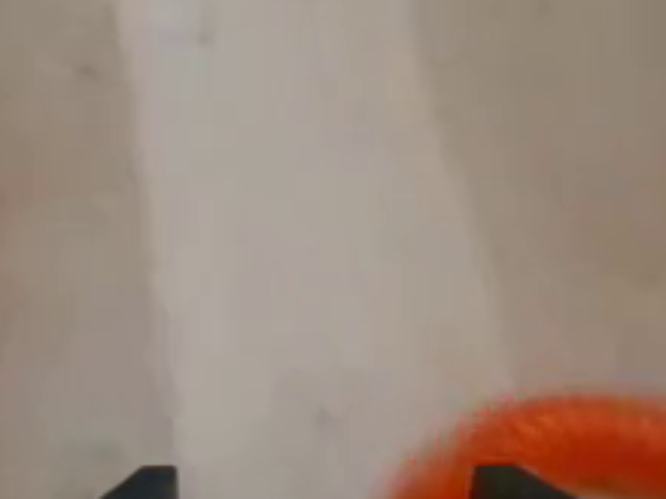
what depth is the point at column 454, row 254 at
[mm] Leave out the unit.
141
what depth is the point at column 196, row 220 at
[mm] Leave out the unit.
132
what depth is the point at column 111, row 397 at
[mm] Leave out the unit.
116
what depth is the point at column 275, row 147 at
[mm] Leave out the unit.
142
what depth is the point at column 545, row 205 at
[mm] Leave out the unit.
150
